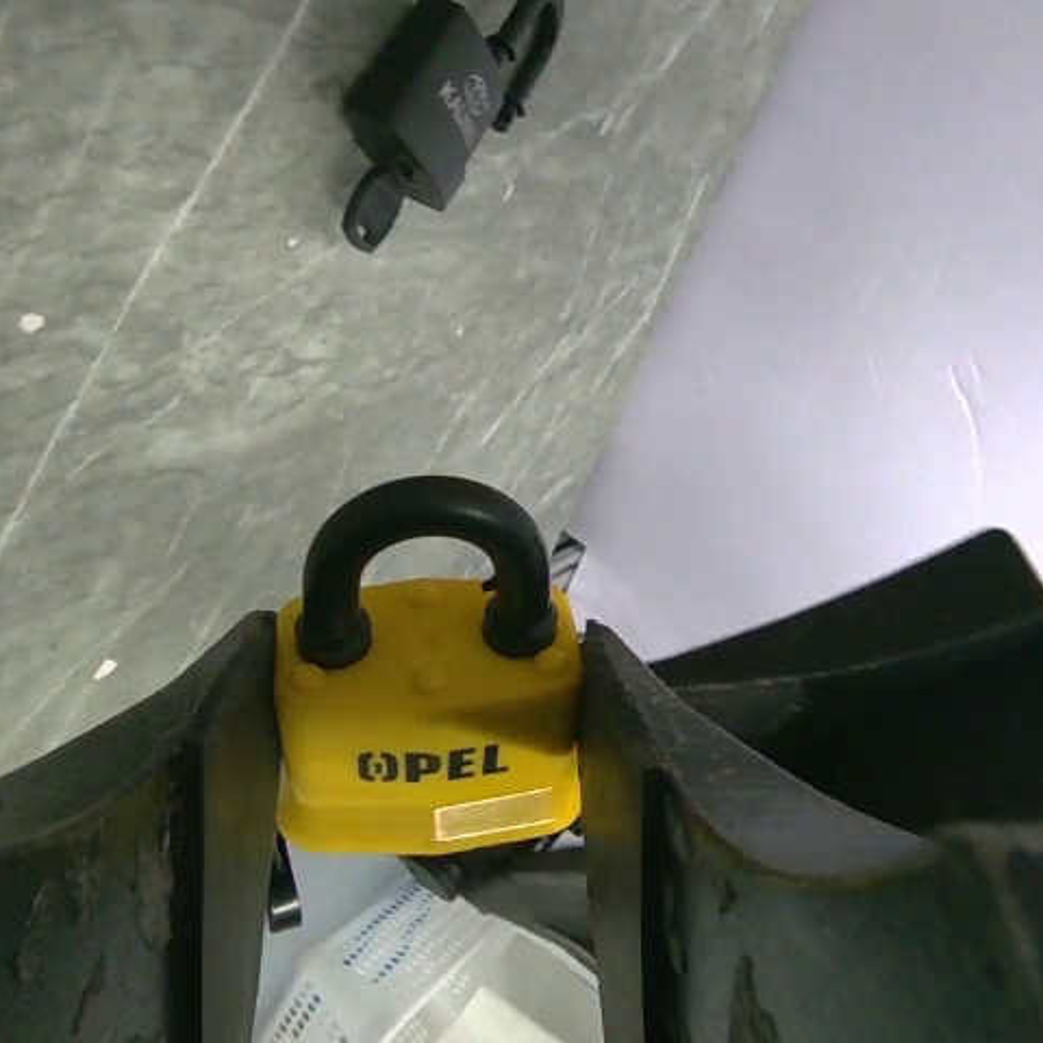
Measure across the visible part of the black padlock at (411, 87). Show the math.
Actual span ≈ 4.7 cm
Edges: (374, 57), (479, 142)
Apparent span = √((479 − 374)² + (142 − 57)²) = 135 px
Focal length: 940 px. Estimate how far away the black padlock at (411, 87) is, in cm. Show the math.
Distance from the camera = focal length × actual span ÷ apparent span = 940 × 4.7 ÷ 135 = 32.7 cm
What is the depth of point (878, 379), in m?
0.644
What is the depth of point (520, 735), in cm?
12.9
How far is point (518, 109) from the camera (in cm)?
37.5
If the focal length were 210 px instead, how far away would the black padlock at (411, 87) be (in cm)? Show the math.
Distance from the camera = focal length × actual span ÷ apparent span = 210 × 4.7 ÷ 135 = 7.3 cm
